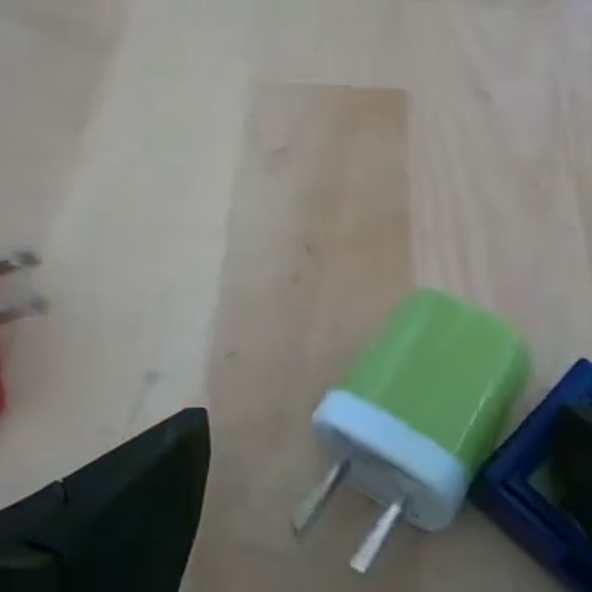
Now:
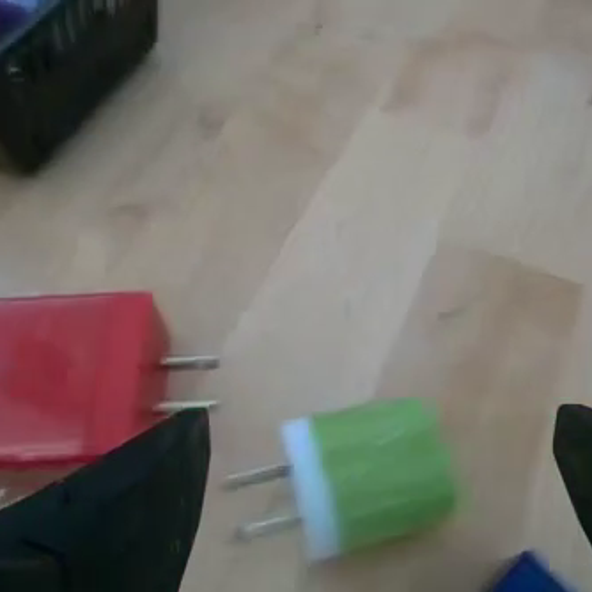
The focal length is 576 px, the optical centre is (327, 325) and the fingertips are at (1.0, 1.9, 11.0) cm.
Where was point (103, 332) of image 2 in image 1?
out of view
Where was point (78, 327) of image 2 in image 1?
out of view
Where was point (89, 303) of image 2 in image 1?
out of view
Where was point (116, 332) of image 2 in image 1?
out of view
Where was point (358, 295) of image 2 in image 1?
[180, 160]
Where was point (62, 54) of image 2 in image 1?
out of view
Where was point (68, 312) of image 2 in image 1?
out of view
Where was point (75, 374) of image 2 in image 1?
out of view
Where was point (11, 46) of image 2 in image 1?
out of view
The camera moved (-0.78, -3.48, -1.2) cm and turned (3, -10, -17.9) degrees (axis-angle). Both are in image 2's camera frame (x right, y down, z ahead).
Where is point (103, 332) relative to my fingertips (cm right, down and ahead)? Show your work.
Match in image 1: out of view, so can't triangulate
Depth by eye ≈ 14.2 cm
Right of the camera = (x - centre x) × depth / focal length = (103 - 327) × 14.2 / 576 = -5.5 cm
Down from the camera = (y - centre y) × depth / focal length = (332 - 325) × 14.2 / 576 = 0.2 cm
Offset = (right, down, depth) - fingertips = (-5.5, 0.2, 14.2) - (1.0, 1.9, 11.0) = (-6.5, -1.7, 3.2) cm
Between the fingers? no
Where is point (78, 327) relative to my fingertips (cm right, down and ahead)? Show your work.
Match in image 1: out of view, so can't triangulate
Depth by eye ≈ 14.2 cm
Right of the camera = (x - centre x) × depth / focal length = (78 - 327) × 14.2 / 576 = -6.1 cm
Down from the camera = (y - centre y) × depth / focal length = (327 - 325) × 14.2 / 576 = 0.0 cm
Offset = (right, down, depth) - fingertips = (-6.1, 0.0, 14.2) - (1.0, 1.9, 11.0) = (-7.1, -1.9, 3.2) cm
Between the fingers? no
